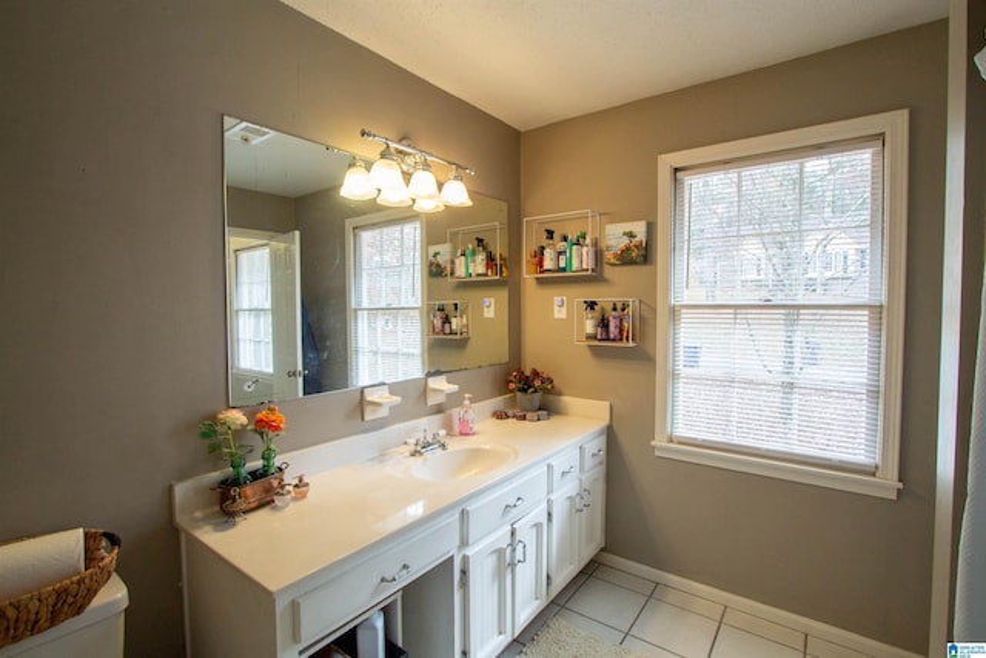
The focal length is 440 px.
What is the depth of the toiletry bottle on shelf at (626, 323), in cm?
227.7
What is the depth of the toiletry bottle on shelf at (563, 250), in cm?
243.4
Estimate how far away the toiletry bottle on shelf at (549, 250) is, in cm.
248.4
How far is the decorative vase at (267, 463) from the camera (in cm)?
139.6
